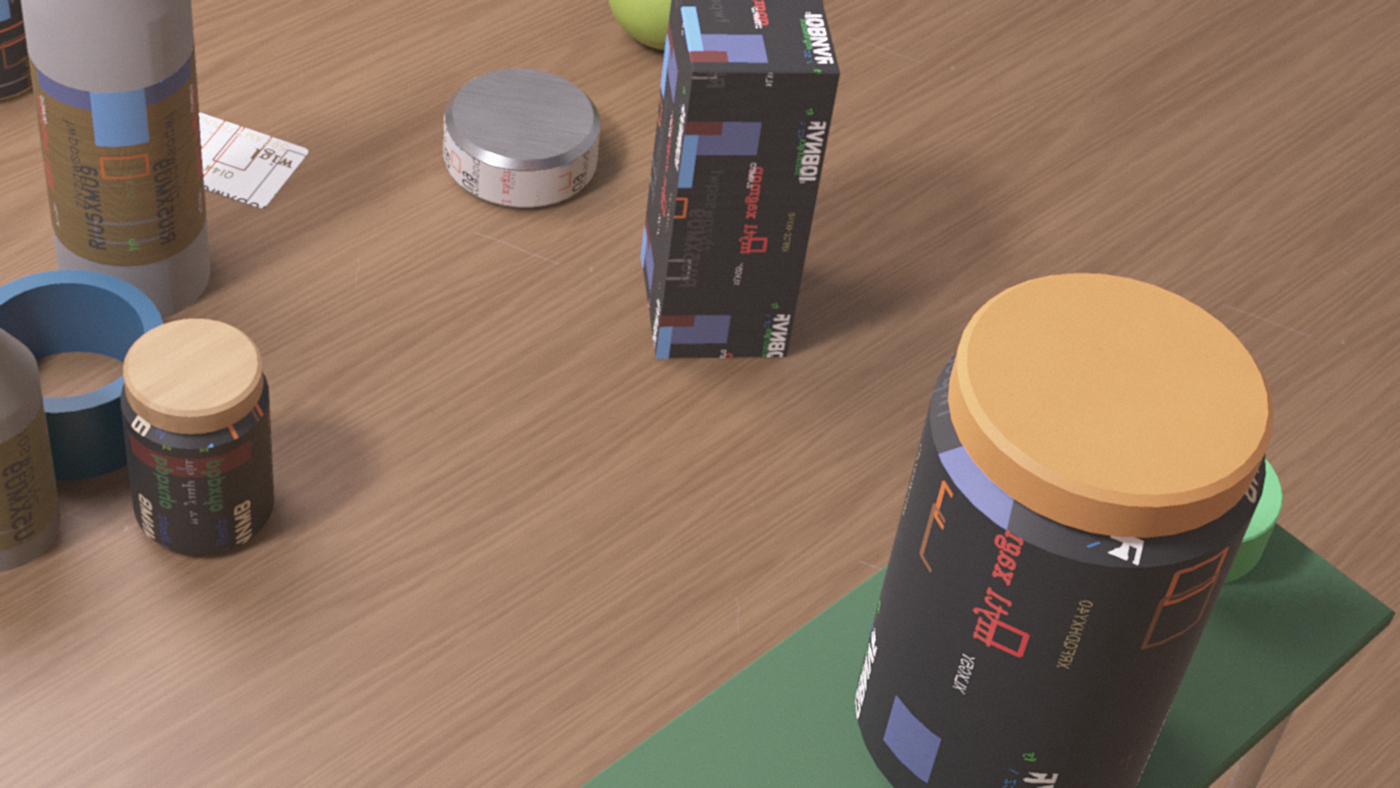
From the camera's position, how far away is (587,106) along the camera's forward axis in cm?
125.4

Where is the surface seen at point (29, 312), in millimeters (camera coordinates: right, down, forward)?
(-325, -40, 1107)

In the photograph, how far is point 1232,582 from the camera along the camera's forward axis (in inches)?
27.51

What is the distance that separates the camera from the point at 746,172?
108.8cm

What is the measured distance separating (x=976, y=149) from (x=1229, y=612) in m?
0.662

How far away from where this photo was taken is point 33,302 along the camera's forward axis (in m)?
1.104

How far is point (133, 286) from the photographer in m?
1.105

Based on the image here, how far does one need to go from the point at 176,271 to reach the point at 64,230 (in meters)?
0.058

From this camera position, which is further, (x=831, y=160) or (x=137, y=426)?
(x=831, y=160)

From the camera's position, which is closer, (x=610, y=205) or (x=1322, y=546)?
(x=1322, y=546)

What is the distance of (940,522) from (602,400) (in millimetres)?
604

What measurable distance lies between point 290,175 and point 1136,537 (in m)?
0.795

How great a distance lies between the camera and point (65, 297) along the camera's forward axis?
1.109 meters

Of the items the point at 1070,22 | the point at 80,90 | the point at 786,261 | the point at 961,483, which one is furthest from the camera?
the point at 1070,22

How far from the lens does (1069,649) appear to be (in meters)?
0.556

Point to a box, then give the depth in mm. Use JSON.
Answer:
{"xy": [736, 173], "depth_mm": 1088}

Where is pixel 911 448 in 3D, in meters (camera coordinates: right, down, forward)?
(0.107, 0.027, 1.151)

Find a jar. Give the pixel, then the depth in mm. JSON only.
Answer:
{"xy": [1062, 537], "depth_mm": 533}

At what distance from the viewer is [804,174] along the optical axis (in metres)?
1.093
